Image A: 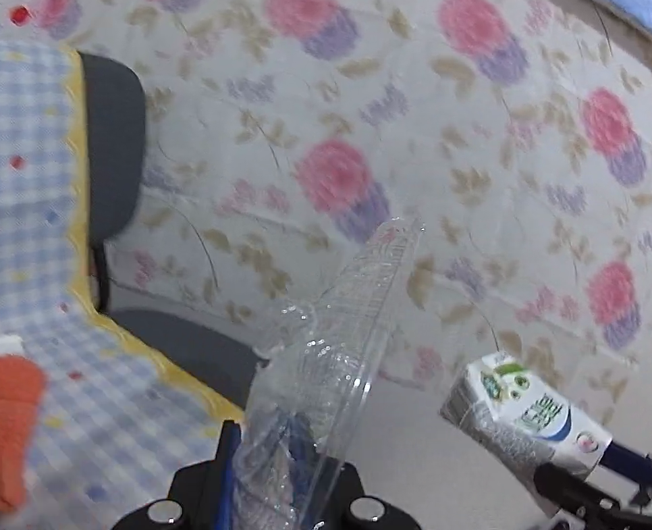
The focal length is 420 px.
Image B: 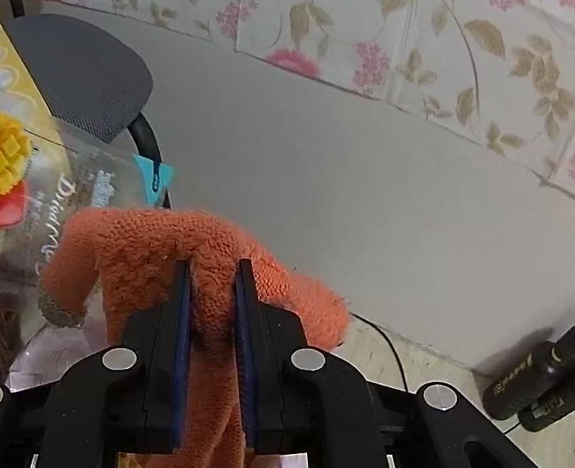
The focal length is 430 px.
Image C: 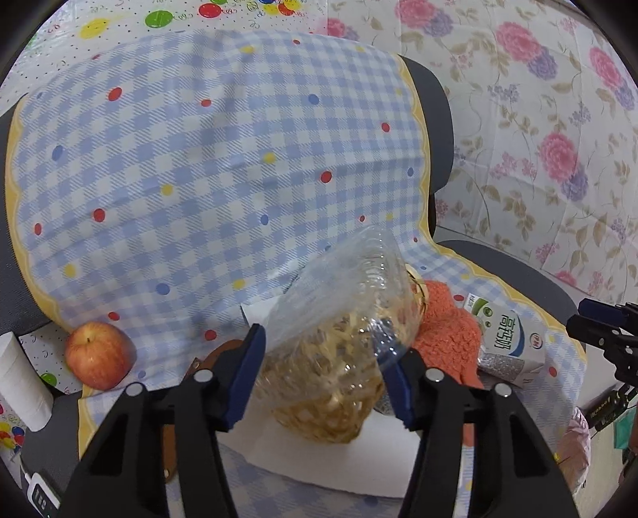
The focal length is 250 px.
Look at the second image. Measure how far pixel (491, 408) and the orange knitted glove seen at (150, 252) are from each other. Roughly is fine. 76cm
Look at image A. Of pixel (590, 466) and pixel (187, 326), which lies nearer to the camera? It looks like pixel (590, 466) is nearer.
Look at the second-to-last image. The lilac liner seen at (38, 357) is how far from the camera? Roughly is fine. Estimated at 35cm.
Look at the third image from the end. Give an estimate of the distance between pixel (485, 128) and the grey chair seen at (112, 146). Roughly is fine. Looks like 52cm.
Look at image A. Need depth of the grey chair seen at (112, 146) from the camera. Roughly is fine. 48cm from the camera.
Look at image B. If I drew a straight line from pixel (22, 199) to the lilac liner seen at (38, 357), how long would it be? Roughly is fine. It comes to 24cm.
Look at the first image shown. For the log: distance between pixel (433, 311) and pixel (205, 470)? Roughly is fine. roughly 58cm
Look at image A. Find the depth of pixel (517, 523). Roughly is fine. It's about 70cm away.
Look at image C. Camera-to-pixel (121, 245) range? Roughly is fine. Roughly 17cm.
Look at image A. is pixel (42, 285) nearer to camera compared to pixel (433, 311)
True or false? true
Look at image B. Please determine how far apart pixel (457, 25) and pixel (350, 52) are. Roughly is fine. Best guess: 14cm.
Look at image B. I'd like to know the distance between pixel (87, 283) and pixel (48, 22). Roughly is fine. Straight line: 45cm.
